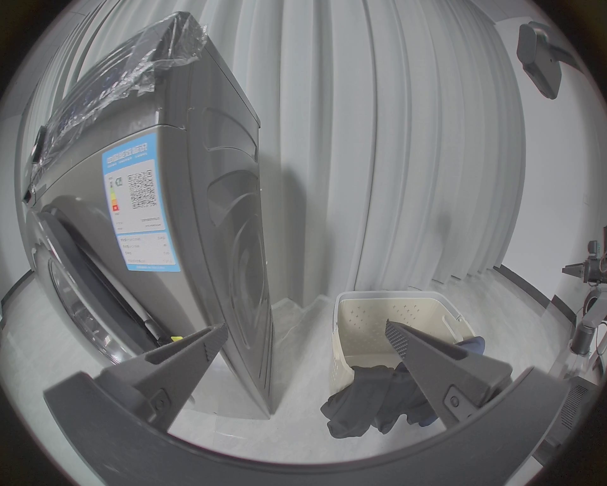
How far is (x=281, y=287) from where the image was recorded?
2.783ft

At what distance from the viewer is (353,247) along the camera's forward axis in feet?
2.412

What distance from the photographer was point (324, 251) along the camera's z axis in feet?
2.651

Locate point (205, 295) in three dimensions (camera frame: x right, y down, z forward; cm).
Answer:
(-9.5, 5.2, 14.2)

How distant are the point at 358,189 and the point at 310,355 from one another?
0.719m

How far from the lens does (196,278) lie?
13.0 centimetres

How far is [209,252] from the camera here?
0.156 m

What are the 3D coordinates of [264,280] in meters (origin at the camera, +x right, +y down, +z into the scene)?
(-0.117, 0.117, 0.489)

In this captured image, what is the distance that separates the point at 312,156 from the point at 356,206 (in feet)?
0.889

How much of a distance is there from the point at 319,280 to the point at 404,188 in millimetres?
625

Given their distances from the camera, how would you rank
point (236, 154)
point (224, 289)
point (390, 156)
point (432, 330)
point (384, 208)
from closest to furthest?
point (224, 289) → point (236, 154) → point (432, 330) → point (390, 156) → point (384, 208)

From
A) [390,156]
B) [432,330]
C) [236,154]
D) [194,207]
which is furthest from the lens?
[390,156]

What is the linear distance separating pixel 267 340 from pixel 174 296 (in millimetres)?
443

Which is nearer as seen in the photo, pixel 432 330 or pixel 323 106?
pixel 432 330

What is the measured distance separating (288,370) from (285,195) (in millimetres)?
713

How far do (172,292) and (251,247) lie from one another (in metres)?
0.220

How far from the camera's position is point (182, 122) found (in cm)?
9.2

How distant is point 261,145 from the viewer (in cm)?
54.4

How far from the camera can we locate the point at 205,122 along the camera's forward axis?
128 millimetres

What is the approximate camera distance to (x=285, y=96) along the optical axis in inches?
20.22

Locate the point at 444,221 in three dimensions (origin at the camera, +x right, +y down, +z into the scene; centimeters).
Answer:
(80.6, -11.7, 75.2)

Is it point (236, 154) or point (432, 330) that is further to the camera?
point (432, 330)

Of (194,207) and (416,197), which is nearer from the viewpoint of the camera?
(194,207)
